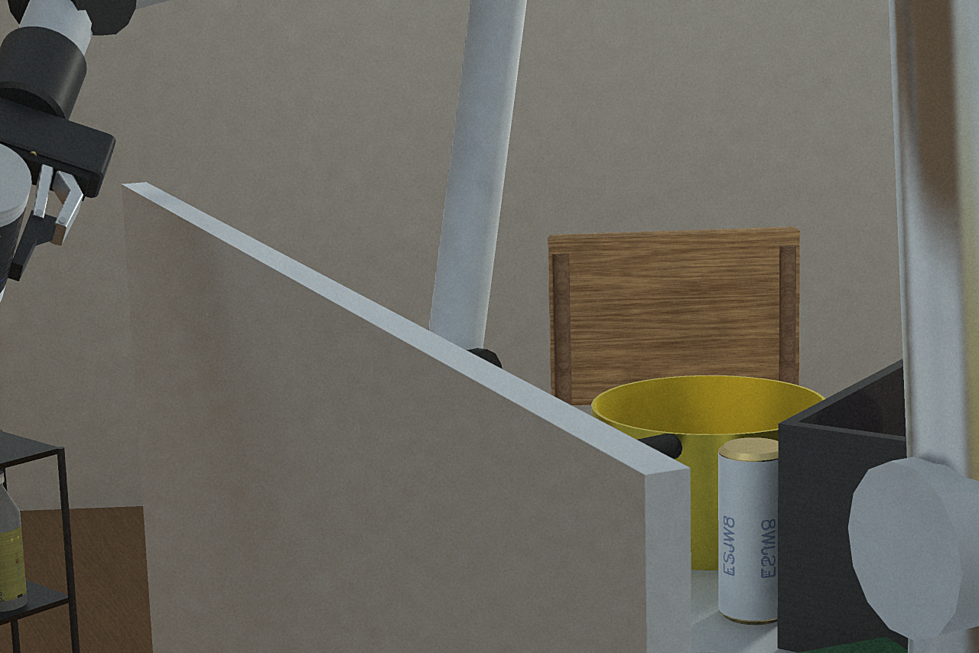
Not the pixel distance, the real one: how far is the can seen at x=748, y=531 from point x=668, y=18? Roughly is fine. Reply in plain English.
The distance from the can seen at x=748, y=531 to point x=668, y=18 is 3.2 m.
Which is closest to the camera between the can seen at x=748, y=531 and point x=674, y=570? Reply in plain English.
The can seen at x=748, y=531 and point x=674, y=570 differ in depth, and the closer of them is point x=674, y=570.
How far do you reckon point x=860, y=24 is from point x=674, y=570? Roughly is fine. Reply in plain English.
Between point x=860, y=24 and point x=674, y=570, the distance is 4.0 m.
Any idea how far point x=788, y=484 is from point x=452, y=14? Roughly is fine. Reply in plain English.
Point x=452, y=14 lies at a distance from point x=788, y=484 of about 3.3 m.
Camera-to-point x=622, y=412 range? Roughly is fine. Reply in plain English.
The camera sees point x=622, y=412 at a depth of 1.8 m.
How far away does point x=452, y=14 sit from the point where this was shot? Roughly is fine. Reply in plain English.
Point x=452, y=14 lies at roughly 4.6 m from the camera.
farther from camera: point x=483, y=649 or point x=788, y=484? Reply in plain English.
Between point x=483, y=649 and point x=788, y=484, the greater distance from the camera belongs to point x=788, y=484.
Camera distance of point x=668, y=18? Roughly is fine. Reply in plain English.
Point x=668, y=18 lies at roughly 4.6 m from the camera.
